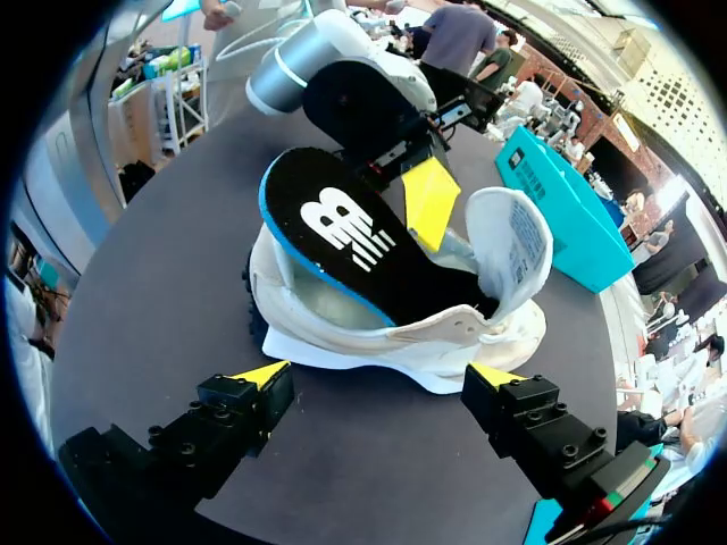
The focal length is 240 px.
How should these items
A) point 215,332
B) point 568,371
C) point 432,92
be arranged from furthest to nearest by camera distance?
point 568,371, point 432,92, point 215,332

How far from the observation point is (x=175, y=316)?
0.534ft

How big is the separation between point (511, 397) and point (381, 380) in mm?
146

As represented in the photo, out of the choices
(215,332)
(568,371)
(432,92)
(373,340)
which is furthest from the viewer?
(568,371)

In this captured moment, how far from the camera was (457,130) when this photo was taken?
0.615 metres

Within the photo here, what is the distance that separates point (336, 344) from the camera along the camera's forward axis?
12.7 centimetres

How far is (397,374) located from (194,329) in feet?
0.626

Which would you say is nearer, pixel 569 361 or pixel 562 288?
pixel 569 361

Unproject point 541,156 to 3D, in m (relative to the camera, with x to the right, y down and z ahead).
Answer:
(0.338, -0.257, 0.365)

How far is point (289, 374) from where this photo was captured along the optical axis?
0.100 m

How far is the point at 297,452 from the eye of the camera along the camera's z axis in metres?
0.145

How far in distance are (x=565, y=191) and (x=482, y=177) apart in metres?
0.207

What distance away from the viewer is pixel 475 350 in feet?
0.551

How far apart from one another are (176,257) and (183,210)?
73 millimetres

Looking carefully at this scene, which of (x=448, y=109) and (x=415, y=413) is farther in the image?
(x=415, y=413)

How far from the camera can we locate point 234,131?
320mm

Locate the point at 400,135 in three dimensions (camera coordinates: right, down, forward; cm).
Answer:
(1.5, -10.0, 14.5)

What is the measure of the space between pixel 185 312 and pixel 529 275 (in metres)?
0.265

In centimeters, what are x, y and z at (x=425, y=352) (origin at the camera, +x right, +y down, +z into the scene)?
(3.0, 4.7, 14.7)

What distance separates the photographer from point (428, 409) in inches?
7.67

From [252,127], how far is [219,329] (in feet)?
1.253

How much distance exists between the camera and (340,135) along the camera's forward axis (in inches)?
6.28

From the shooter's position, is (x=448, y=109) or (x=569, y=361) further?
(x=569, y=361)
